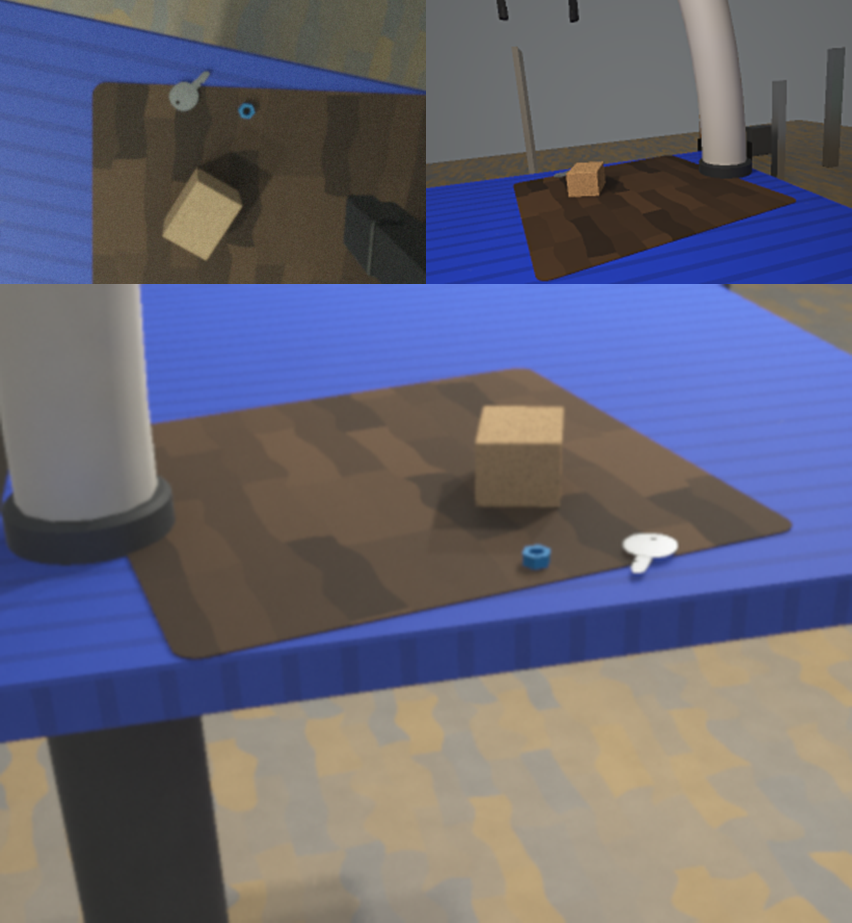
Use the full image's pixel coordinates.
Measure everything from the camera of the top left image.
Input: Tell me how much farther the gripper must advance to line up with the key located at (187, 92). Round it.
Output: 27 centimeters
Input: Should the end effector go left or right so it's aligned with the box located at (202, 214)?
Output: right
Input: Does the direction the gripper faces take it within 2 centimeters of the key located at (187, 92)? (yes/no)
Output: yes
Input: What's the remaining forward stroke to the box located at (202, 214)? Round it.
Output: 24 centimeters
